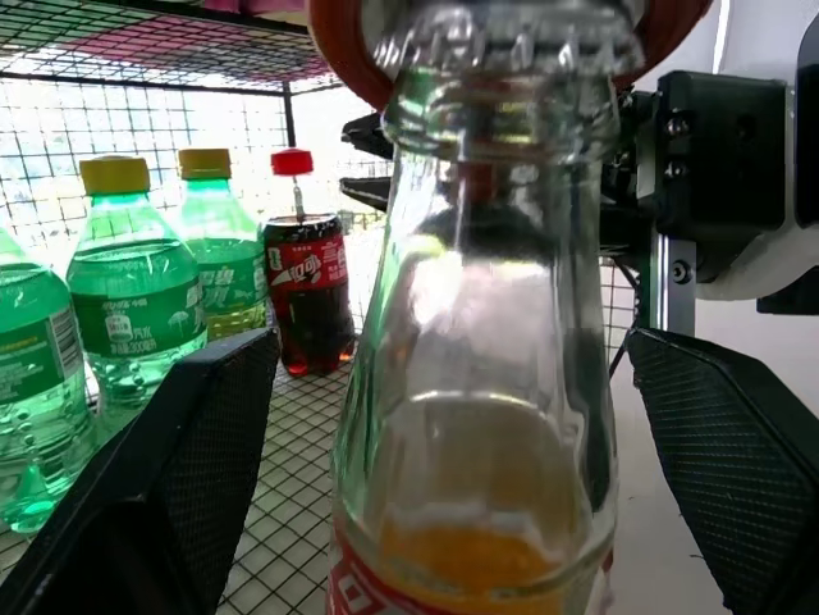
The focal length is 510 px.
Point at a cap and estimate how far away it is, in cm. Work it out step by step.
Location: (109, 173)
Edge pixels: (113, 157), (116, 193)
Span in pixels = sqrt((116 - 113)^2 + (193 - 157)^2) = 36 px
Actual span: about 1.6 cm
Depth = focal length * actual span / span in pixels = 510 * 1.6 / 36 = 22.7 cm
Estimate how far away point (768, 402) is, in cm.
6.6
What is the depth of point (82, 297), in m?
0.239
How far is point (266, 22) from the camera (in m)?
0.204
